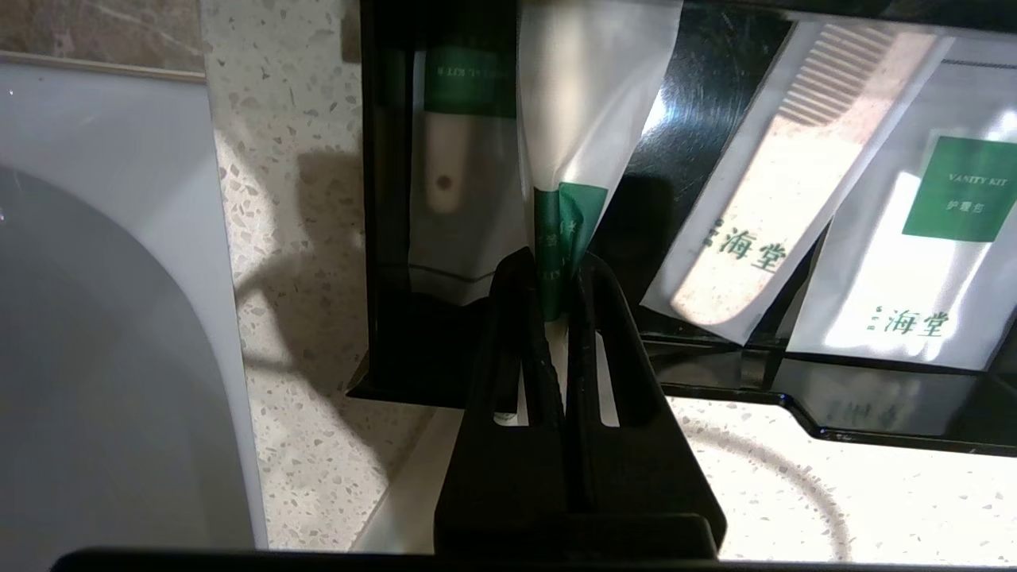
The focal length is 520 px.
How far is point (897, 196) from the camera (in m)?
0.15
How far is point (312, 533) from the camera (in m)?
0.24
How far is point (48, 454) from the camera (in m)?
1.02
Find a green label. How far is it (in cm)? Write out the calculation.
Position in the image: (965, 197)
Edges: (956, 240), (968, 139)
Size in pixels = √((968 − 956)² + (240 − 139)²) = 102 px
Physical size ≈ 2.9 cm
Distance = focal length × physical size / size in pixels = 520 × 2.9 / 102 = 14.8 cm
